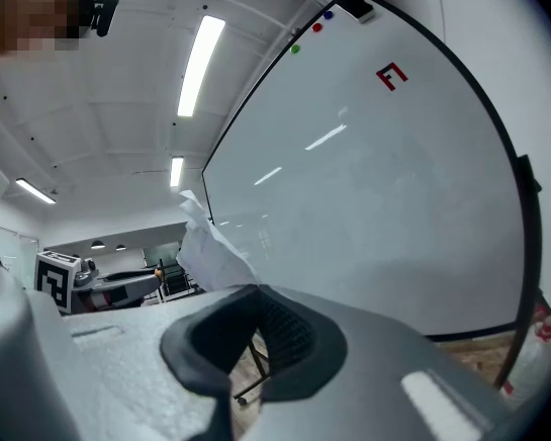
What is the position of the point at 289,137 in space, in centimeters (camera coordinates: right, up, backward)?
(4.6, 24.8, -41.9)

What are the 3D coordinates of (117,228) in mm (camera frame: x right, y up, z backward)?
(-4115, -289, -2826)

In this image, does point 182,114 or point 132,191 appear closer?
point 182,114

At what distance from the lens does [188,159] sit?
3.322 m

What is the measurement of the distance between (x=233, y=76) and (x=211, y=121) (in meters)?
1.051

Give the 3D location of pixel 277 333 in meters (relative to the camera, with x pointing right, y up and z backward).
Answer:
(0.003, -0.072, -0.087)

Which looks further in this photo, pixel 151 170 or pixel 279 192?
pixel 151 170

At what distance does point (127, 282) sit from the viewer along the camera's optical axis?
0.151 meters

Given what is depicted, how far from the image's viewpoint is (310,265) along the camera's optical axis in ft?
1.470

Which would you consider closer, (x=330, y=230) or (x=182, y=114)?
(x=330, y=230)

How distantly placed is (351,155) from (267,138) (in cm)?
29.6

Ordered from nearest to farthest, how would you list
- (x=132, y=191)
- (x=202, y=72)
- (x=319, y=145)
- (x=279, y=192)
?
(x=319, y=145), (x=279, y=192), (x=202, y=72), (x=132, y=191)

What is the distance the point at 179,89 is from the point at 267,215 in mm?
2812

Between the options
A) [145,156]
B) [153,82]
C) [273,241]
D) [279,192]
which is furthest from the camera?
[145,156]

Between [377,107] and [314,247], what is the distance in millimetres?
371

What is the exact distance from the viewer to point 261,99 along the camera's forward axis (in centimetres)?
46.2

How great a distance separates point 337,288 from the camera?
397 mm

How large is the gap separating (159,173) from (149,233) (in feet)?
5.766

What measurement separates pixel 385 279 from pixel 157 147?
13.246 feet

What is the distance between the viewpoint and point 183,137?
2644 millimetres

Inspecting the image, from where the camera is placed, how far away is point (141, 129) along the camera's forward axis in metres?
2.015

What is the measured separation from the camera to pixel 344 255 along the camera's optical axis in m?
0.370

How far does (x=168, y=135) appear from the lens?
2.432 meters
